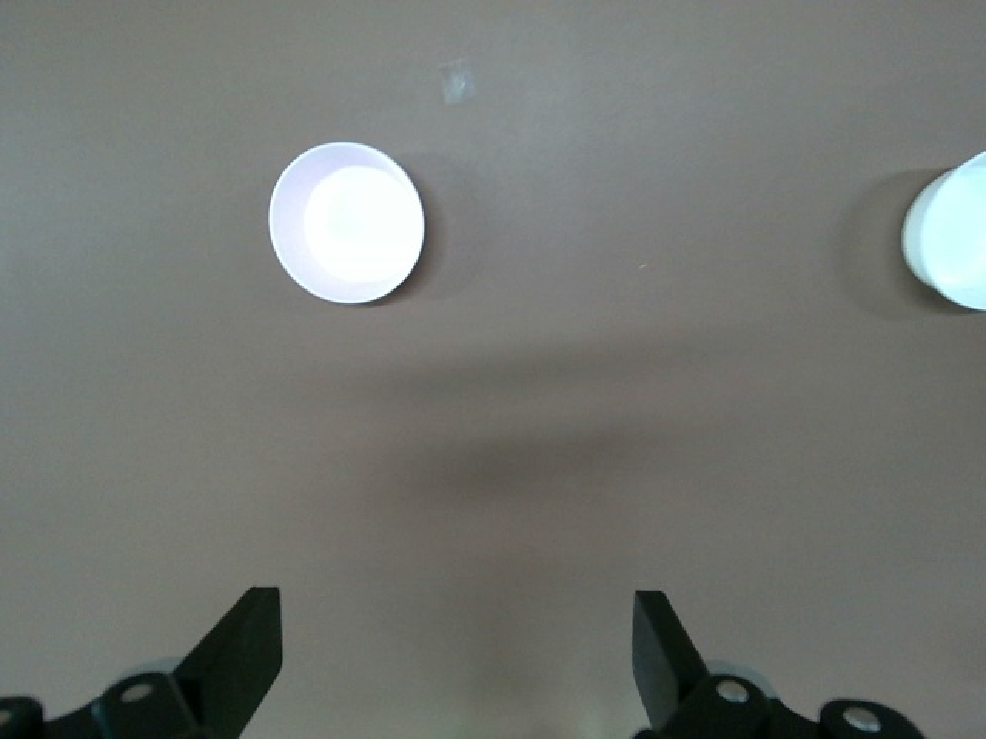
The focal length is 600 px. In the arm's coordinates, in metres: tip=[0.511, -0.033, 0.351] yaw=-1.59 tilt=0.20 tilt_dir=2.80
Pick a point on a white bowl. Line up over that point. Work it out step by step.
White bowl: at (347, 214)
Going straight down, the gripper lands at: (511, 333)
Gap right in the picture ≈ -0.133 m
Gap up in the picture ≈ 0.101 m
Picture right, in the arm's axes = (cos(yaw), sin(yaw)) = (cos(-1.59), sin(-1.59)) = (-0.019, -1.000)
Picture up, in the arm's axes = (-sin(yaw), cos(yaw)) = (1.000, -0.019)
Move = gap right · picture right + gap up · picture up = -0.133 · (-0.019, -1.000) + 0.101 · (1.000, -0.019) = (0.104, 0.131) m
Goal = tip + move = (0.511, -0.033) + (0.104, 0.131) = (0.615, 0.098) m
Distance to move = √(0.104² + 0.131²) = 0.167 m
Lined up before the move (within 0.02 m)? 0.167 ≥ 0.02, so no
